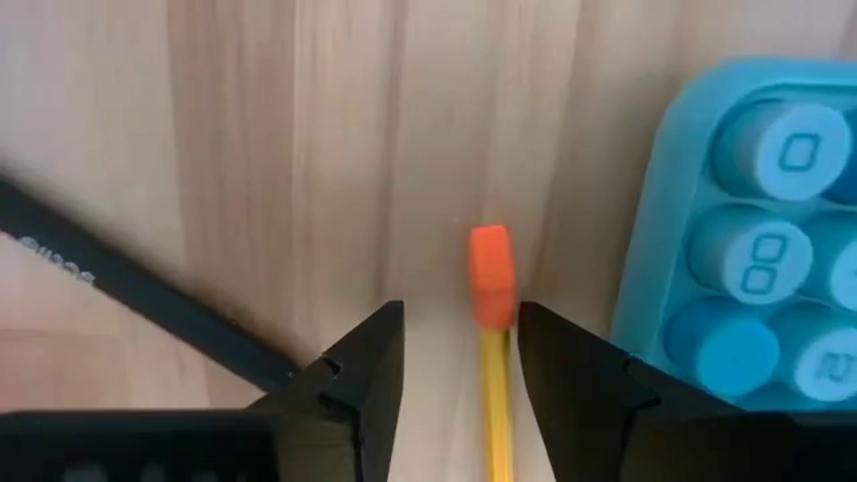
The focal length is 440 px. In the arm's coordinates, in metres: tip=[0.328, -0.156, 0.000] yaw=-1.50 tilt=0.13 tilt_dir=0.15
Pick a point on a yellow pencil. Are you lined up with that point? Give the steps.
Yellow pencil: pixel (496, 388)
Where the gripper would land: (464, 312)
Gap right in the picture ≈ 0.009 m
Gap up in the picture ≈ -0.022 m
Picture right, in the arm's axes = (cos(yaw), sin(yaw)) = (cos(-1.50), sin(-1.50)) = (0.071, -0.997)
Picture up, in the arm's axes = (-sin(yaw), cos(yaw)) = (0.997, 0.071)
Move = gap right · picture right + gap up · picture up = 0.009 · (0.071, -0.997) + (-0.022) · (0.997, 0.071) = (-0.021, -0.011) m
Goal = tip + move = (0.328, -0.156) + (-0.021, -0.011) = (0.307, -0.167) m
Distance to move = √((-0.021)² + (-0.011)²) = 0.024 m
Lined up (within 0.02 m)? 0.024 ≥ 0.02, so no
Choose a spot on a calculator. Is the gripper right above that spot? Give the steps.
Calculator: pixel (750, 228)
Where the gripper would land: (464, 312)
Gap right in the picture ≈ 0.050 m
Gap up in the picture ≈ 0.028 m
Picture right, in the arm's axes = (cos(yaw), sin(yaw)) = (cos(-1.50), sin(-1.50)) = (0.071, -0.997)
Picture up, in the arm's axes = (-sin(yaw), cos(yaw)) = (0.997, 0.071)
Move = gap right · picture right + gap up · picture up = 0.050 · (0.071, -0.997) + 0.028 · (0.997, 0.071) = (0.031, -0.048) m
Goal = tip + move = (0.328, -0.156) + (0.031, -0.048) = (0.359, -0.204) m
Distance to move = √(0.031² + (-0.048)²) = 0.057 m
Lined up (within 0.02 m)? 0.057 ≥ 0.02, so no
